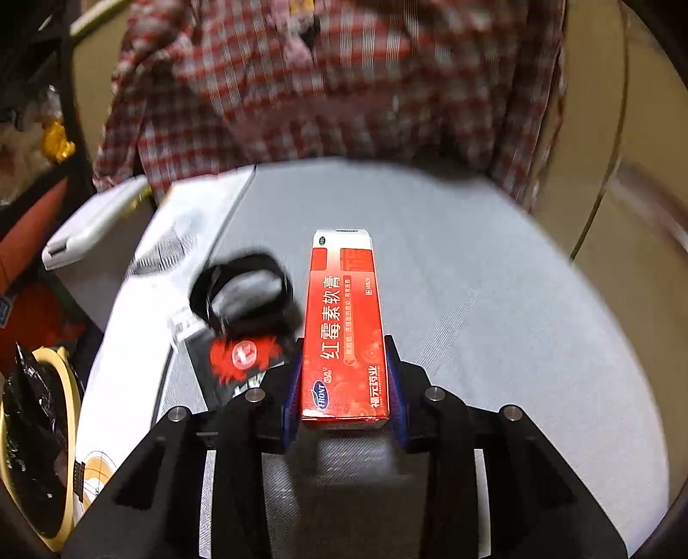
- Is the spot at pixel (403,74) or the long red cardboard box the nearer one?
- The long red cardboard box
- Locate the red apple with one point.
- No red apple in view
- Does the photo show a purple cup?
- No
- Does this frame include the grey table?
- Yes
